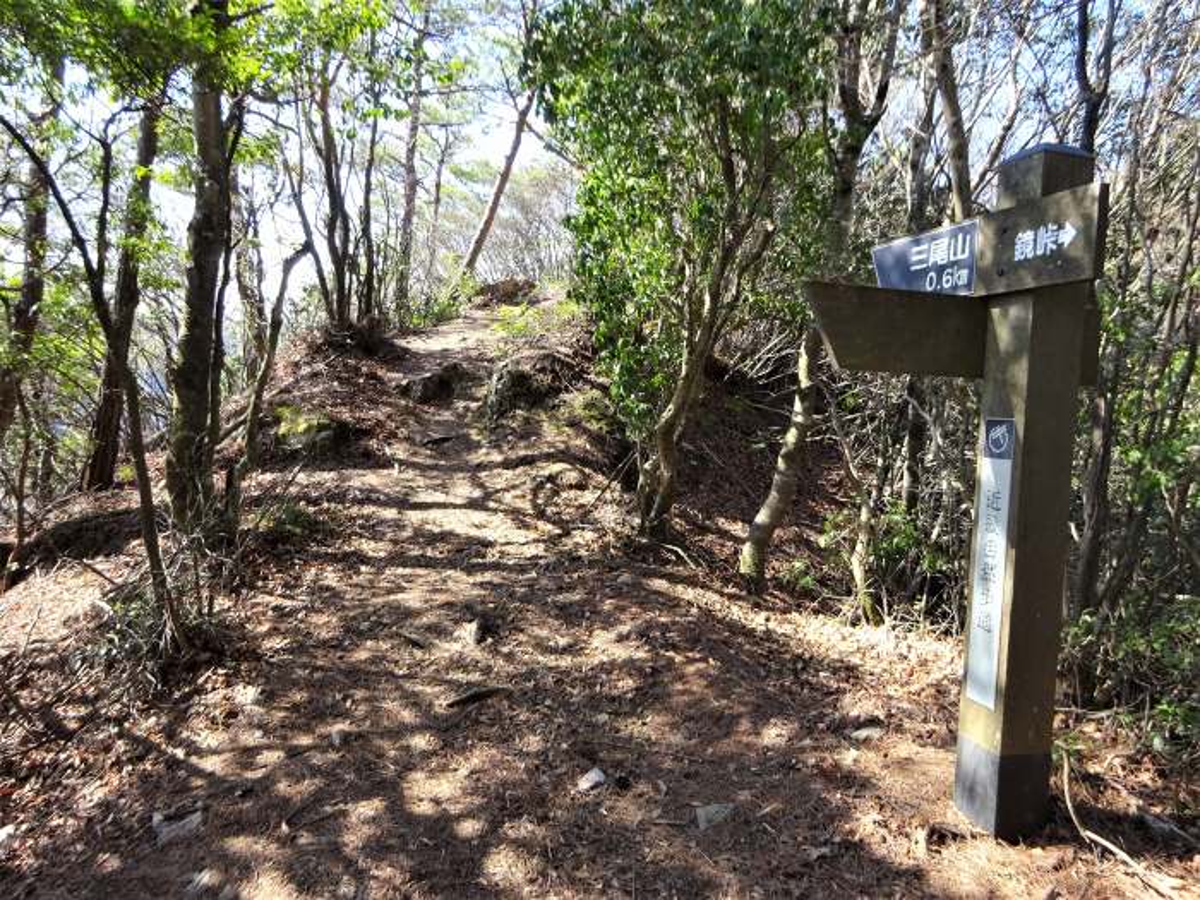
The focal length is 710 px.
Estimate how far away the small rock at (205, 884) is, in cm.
299.6
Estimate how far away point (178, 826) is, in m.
3.371
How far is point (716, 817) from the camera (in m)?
3.184
